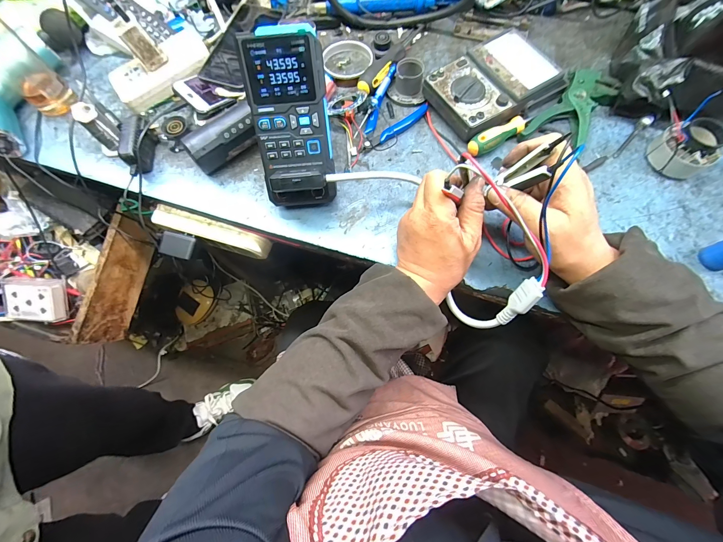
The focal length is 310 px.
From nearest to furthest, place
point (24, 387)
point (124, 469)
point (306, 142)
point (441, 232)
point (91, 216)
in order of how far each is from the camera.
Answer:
point (441, 232) < point (306, 142) < point (24, 387) < point (91, 216) < point (124, 469)

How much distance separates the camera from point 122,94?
0.462m

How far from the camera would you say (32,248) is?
0.557 metres

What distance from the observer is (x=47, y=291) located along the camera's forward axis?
50.7 centimetres

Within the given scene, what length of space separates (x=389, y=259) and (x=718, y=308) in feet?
1.033

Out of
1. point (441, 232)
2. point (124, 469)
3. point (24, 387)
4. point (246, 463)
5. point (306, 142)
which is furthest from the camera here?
point (124, 469)

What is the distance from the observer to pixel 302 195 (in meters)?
0.393

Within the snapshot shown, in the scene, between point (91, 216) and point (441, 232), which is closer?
point (441, 232)

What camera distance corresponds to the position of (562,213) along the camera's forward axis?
0.274 meters

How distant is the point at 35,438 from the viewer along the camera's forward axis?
0.416 m

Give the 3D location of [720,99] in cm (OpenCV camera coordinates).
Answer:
(47.6, -22.8, 40.9)

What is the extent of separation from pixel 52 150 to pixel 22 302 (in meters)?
0.259

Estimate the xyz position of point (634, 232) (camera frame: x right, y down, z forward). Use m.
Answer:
(0.270, -0.038, 0.306)

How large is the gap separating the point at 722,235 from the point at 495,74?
0.350 meters

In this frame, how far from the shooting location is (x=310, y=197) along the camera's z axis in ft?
1.293

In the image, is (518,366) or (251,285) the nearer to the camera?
(518,366)

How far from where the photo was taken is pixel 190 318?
105.5 cm

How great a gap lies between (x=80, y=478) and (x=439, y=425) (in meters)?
1.419

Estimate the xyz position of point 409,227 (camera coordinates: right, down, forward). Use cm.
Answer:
(4.9, -4.4, 31.5)

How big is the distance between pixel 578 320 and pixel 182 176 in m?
0.538

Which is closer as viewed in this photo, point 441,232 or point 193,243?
point 441,232

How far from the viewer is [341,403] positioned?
298mm

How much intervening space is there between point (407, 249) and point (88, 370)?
1.364 metres
